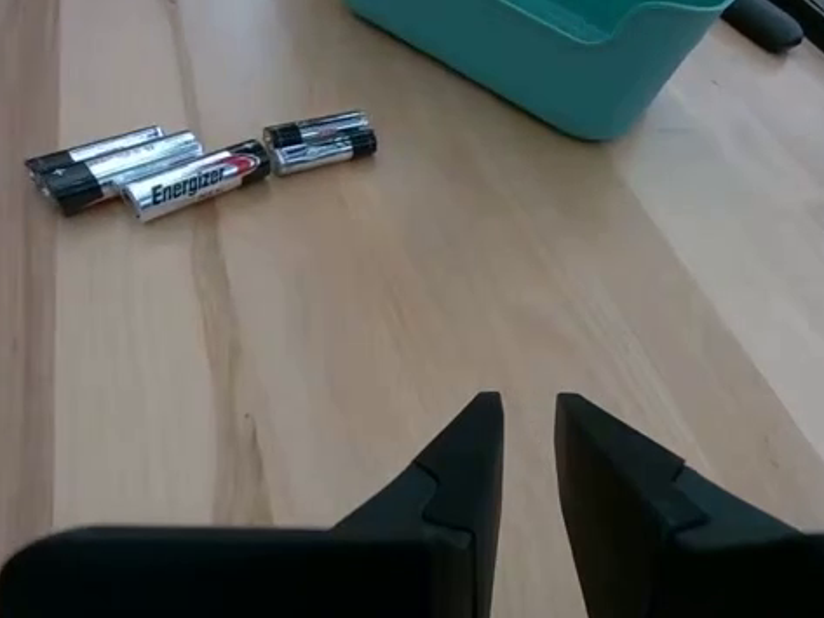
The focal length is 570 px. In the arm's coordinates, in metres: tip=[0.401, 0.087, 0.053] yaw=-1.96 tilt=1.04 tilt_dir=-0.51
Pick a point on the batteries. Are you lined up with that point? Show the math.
Batteries: pixel (195, 167)
Spot straight below the gripper: (467, 519)
Error right in the picture ≈ -0.101 m
Error up in the picture ≈ 0.108 m
Picture right, in the arm's axes = (cos(yaw), sin(yaw)) = (cos(-1.96), sin(-1.96)) = (-0.379, -0.925)
Picture up, in the arm's axes = (-sin(yaw), cos(yaw)) = (0.925, -0.379)
Move = error right × picture right + error up × picture up = -0.101 × (-0.379, -0.925) + 0.108 × (0.925, -0.379) = (0.138, 0.052) m
Target = tip + move = (0.401, 0.087) + (0.138, 0.052) = (0.539, 0.139) m
Length of the move = √(0.138² + 0.052²) = 0.147 m
Lined up (within 0.02 m)? 0.147 ≥ 0.02, so no
